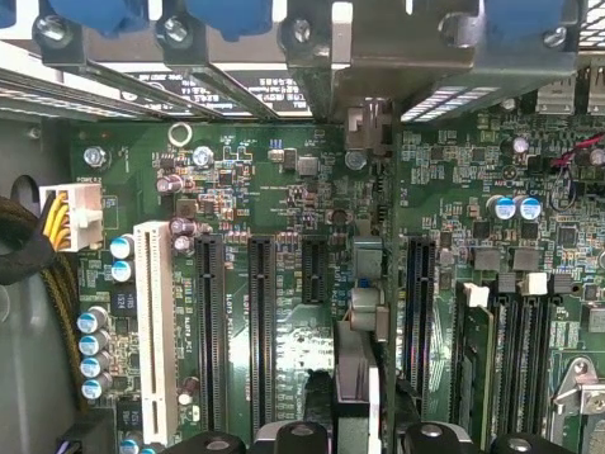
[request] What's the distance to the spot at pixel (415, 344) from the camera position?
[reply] about 193mm
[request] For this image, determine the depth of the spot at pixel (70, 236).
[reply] about 178mm
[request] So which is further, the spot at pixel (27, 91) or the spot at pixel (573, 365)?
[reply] the spot at pixel (573, 365)
